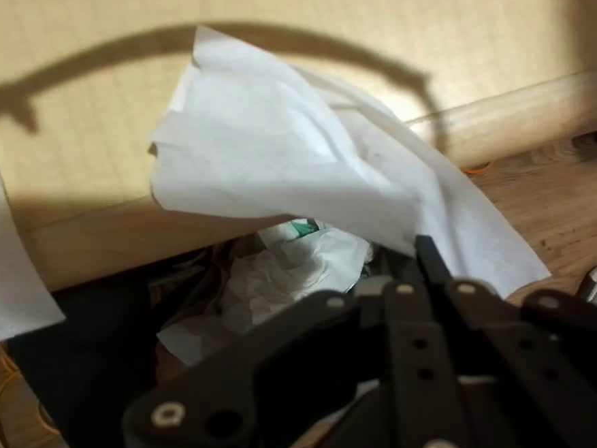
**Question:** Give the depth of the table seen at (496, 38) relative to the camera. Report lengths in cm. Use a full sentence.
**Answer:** The table seen at (496, 38) has a depth from the camera of 19.8 cm.

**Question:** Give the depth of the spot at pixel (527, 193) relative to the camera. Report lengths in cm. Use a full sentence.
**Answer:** The spot at pixel (527, 193) has a depth from the camera of 101.3 cm.

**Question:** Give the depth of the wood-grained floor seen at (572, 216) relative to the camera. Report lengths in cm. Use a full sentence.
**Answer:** The wood-grained floor seen at (572, 216) has a depth from the camera of 101.8 cm.

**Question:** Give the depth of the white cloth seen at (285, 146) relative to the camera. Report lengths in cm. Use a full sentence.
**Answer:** The white cloth seen at (285, 146) has a depth from the camera of 17.6 cm.

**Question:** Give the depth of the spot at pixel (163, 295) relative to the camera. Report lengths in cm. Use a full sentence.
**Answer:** The spot at pixel (163, 295) has a depth from the camera of 59.5 cm.

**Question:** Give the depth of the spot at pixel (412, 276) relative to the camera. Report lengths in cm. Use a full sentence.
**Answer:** The spot at pixel (412, 276) has a depth from the camera of 13.8 cm.

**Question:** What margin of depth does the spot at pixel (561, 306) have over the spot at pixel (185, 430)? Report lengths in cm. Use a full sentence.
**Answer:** The spot at pixel (561, 306) is farther from the camera than the spot at pixel (185, 430) by 3.3 cm.

